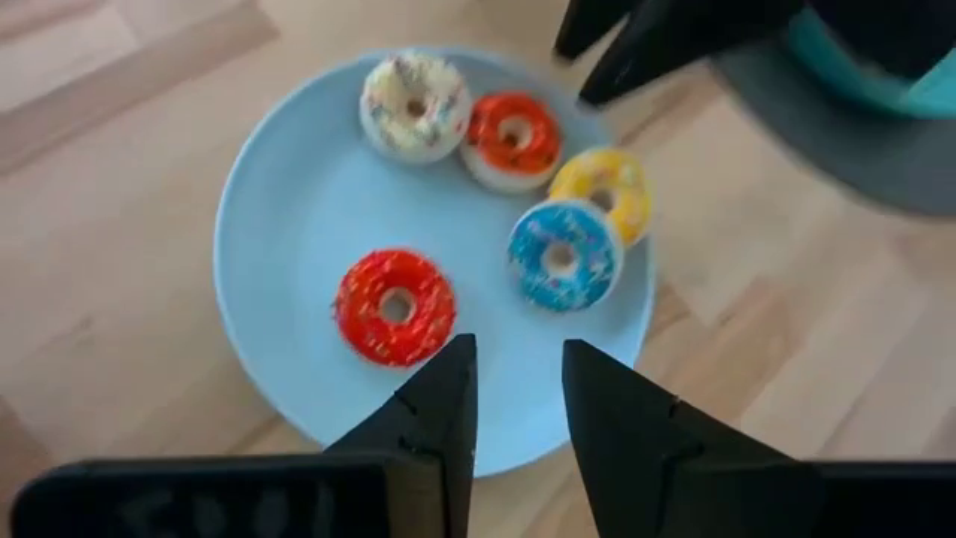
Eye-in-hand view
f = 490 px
Question: Which way, leftward or rightward in the camera's view, must the red donut at (393, 283) be slid to knock into the blue-iced sprinkled donut at (565, 248)?
Answer: rightward

Question: If the red donut at (393, 283) stays put and the blue-iced sprinkled donut at (565, 248) is nudged sideways toward it, is the blue-iced sprinkled donut at (565, 248) nudged right or left?
Answer: left

Question: If you cut the picture in two and binned the half without the part of the blue plate at (326, 202), which half, left or right, did you bin?
Answer: right

